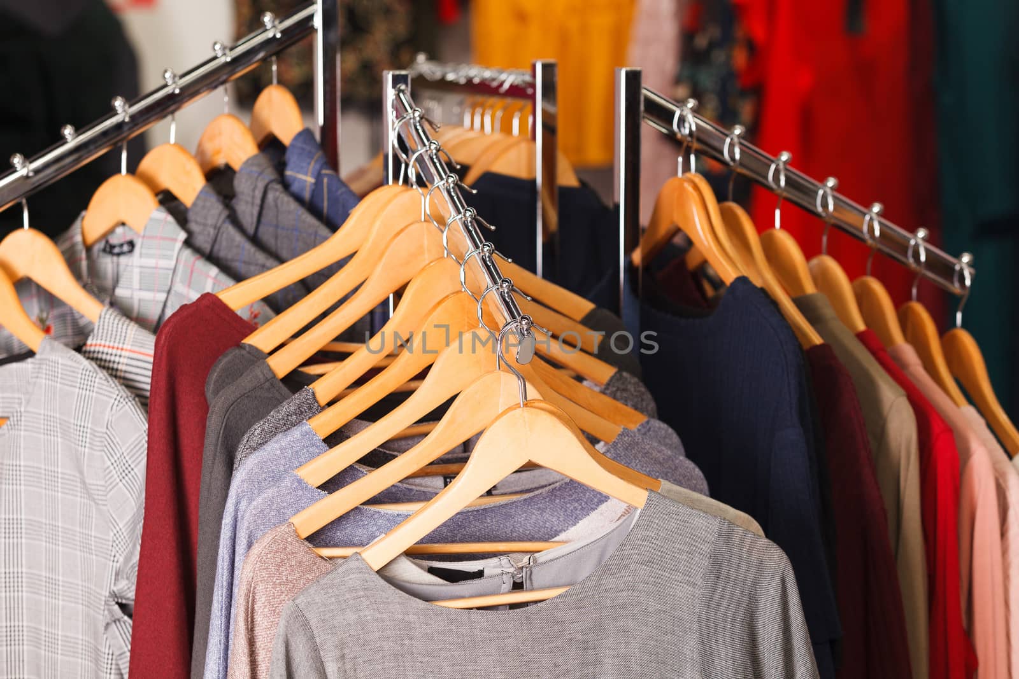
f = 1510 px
Q1. 0.05 m: is the metal pole seen at <802, 191> wider than that? True or false?
A1. false

Q2. What depth would a depth sensor at the camera report for the clothes rack seen at <757, 172>? A rough figure will do.
A2. about 1.7 m

Q3. depth from camera for the wooden hanger seen at <451, 371>
A rough figure will do.
A3. about 1.4 m

Q4. depth of the metal pole seen at <802, 191>
A rough figure will do.
A4. about 1.7 m

